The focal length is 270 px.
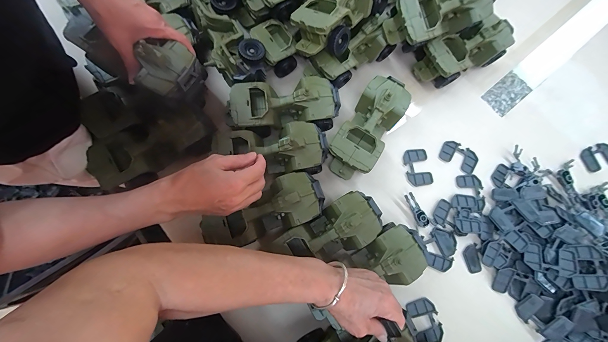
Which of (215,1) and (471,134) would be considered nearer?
(215,1)

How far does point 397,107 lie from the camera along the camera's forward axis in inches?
18.03

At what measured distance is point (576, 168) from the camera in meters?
0.512

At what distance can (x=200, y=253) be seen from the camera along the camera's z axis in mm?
256

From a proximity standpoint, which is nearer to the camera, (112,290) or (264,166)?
(112,290)

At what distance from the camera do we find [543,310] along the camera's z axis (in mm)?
440

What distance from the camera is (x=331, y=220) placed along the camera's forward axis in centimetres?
42.7

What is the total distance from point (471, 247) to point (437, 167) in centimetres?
15.0

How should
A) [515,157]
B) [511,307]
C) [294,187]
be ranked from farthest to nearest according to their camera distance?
[515,157]
[511,307]
[294,187]

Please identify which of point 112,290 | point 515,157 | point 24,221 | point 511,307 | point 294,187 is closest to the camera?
point 112,290

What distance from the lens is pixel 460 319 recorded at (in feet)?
1.455

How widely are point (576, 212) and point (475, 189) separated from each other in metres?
0.173

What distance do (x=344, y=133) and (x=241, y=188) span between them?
0.205m

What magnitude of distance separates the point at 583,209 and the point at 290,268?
548mm

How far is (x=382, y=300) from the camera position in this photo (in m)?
0.321

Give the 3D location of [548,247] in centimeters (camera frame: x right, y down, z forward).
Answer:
(40.5, 12.7, 44.8)

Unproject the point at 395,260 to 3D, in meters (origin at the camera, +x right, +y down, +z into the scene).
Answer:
(0.129, 0.127, 0.381)

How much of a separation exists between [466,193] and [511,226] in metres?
0.086

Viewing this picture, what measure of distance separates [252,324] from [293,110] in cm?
35.6

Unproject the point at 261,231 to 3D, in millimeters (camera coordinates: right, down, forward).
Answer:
(-69, 99, 440)

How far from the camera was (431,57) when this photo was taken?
48.5 cm

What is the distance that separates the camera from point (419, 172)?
0.499 meters

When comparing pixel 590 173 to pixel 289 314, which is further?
pixel 590 173
